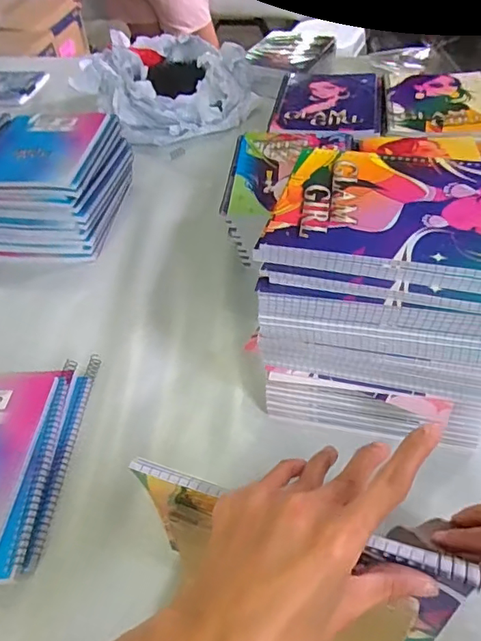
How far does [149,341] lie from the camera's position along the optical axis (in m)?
0.586

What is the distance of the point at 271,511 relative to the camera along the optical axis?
237 mm

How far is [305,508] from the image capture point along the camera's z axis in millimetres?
235

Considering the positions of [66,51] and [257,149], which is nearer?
[257,149]

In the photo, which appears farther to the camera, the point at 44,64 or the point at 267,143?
the point at 44,64

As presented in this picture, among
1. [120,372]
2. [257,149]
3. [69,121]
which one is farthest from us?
[69,121]

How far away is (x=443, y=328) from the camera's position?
0.375m

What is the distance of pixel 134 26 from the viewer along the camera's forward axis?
2.325 meters

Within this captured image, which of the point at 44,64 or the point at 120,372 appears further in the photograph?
the point at 44,64

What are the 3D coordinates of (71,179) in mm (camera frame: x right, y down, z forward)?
(-221, -185, 659)

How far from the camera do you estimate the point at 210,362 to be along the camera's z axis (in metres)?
0.570

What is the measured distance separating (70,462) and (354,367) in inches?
11.09

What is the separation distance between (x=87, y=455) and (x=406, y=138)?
56.3 cm

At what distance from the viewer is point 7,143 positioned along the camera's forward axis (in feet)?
2.373

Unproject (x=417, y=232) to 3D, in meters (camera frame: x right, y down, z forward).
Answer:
(0.131, -0.065, 0.373)

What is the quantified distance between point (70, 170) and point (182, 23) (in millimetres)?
2046

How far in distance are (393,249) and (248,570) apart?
9.32 inches

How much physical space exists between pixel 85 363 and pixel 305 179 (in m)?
0.310

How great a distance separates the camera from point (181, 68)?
1027mm

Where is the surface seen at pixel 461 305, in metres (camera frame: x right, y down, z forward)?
(0.152, -0.010, 0.346)

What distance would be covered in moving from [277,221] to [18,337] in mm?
380

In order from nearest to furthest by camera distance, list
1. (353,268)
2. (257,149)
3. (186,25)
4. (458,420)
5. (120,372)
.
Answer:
(353,268), (458,420), (120,372), (257,149), (186,25)

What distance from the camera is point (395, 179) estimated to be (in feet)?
1.403
